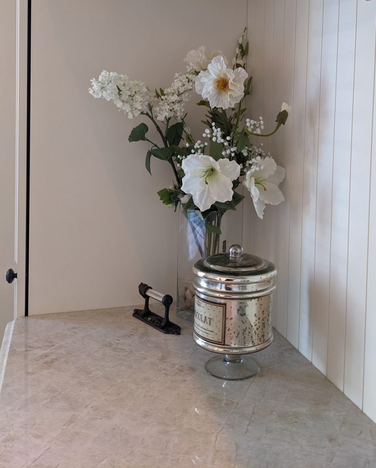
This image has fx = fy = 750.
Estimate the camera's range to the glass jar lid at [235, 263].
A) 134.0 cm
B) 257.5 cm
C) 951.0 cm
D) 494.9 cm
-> A)
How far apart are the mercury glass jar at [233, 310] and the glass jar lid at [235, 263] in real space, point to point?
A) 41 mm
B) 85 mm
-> B)
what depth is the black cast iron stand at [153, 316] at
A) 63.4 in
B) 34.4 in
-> A)
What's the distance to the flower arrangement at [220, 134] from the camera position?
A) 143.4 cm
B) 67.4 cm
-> A)
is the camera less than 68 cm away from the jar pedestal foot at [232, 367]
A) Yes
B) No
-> B)
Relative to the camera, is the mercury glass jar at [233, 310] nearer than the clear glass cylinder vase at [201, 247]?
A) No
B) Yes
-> B)
